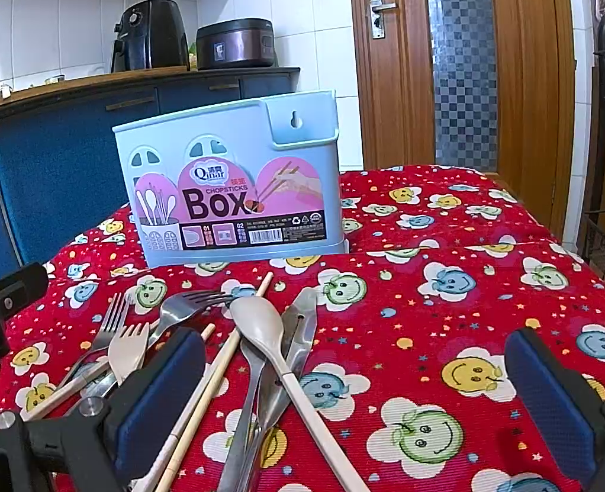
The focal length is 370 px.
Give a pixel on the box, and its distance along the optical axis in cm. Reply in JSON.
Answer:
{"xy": [228, 195], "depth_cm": 27.2}

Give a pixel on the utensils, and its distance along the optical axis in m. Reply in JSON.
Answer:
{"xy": [261, 343], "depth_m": 0.190}

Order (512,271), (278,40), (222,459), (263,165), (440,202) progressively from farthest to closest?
(278,40)
(440,202)
(263,165)
(512,271)
(222,459)

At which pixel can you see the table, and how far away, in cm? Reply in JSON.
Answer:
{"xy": [469, 190], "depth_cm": 38.9}

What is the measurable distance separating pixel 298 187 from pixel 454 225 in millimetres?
162

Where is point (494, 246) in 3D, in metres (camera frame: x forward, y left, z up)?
(0.247, -0.144, -0.002)

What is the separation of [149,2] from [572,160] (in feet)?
5.31

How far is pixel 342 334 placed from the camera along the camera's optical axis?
204mm

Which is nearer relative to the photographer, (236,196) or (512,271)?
(512,271)

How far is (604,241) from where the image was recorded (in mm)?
313

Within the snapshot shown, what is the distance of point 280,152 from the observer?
0.26 m

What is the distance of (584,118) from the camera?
3.273ft

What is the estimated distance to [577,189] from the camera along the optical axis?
1118 mm

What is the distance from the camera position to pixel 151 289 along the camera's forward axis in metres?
0.27

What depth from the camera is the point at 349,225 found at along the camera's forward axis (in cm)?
37.3

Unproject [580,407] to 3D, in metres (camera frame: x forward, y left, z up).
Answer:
(0.058, -0.061, -0.038)

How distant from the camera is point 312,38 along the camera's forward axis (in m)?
1.34

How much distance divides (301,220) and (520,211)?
0.773 ft

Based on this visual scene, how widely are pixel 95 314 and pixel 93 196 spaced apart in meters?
0.55

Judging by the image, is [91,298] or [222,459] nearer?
[222,459]
